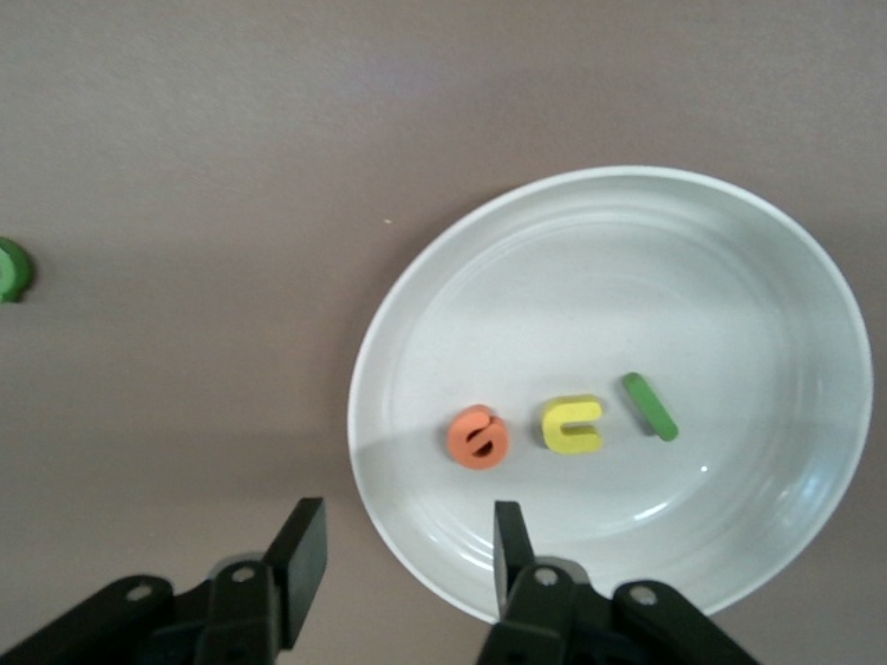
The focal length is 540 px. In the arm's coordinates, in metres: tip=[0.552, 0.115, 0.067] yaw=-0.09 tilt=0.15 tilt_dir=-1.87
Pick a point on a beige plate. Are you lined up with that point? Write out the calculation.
Beige plate: pixel (402, 348)
Where the gripper would land: (424, 435)
Gap right in the image ≈ -0.007 m
Gap up in the image ≈ 0.041 m
Image right, in the arm's axes = (cos(yaw), sin(yaw)) = (cos(-0.09), sin(-0.09)) = (0.996, -0.090)
Image up, in the arm's axes = (-sin(yaw), cos(yaw)) = (0.090, 0.996)
Move = gap right × image right + gap up × image up = -0.007 × (0.996, -0.090) + 0.041 × (0.090, 0.996) = (-0.003, 0.041) m
Target = tip + move = (0.552, 0.115) + (-0.003, 0.041) = (0.549, 0.156) m
Distance to move = √((-0.003)² + 0.041²) = 0.041 m
Lined up (within 0.02 m)? 0.041 ≥ 0.02, so no
